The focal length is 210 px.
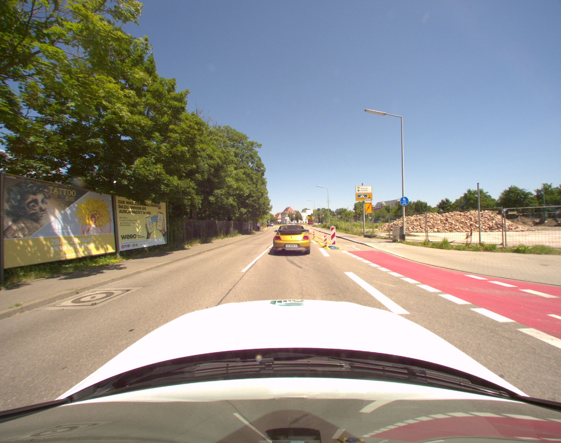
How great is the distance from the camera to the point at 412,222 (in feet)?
85.0

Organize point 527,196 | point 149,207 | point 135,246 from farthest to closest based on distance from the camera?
1. point 527,196
2. point 149,207
3. point 135,246

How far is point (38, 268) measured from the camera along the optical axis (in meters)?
6.60

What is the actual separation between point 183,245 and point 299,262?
9.38 metres

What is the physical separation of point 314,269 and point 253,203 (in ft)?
72.2

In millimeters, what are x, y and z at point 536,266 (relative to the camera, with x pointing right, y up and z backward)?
(8236, -1478, -6851)

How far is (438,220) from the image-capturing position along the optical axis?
24574 mm

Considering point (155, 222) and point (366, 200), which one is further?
point (366, 200)

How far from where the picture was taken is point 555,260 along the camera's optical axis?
7558 mm

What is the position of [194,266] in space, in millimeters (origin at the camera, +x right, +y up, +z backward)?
(-3486, -1753, -8136)

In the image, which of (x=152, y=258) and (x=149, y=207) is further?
(x=149, y=207)

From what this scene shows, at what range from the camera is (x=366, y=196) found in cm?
1982

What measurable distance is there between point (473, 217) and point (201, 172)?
93.6 feet

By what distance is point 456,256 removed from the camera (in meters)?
8.98

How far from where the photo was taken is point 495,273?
621cm

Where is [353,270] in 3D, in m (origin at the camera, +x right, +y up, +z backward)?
(2.22, -1.60, -6.72)

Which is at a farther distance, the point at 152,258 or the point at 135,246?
the point at 135,246

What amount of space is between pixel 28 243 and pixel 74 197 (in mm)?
2080

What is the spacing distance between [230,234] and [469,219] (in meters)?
27.1

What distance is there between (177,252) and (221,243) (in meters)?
5.85

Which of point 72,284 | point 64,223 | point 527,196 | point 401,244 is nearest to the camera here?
point 72,284

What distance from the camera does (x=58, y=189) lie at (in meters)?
7.24

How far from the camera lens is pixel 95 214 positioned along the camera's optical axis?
8617mm
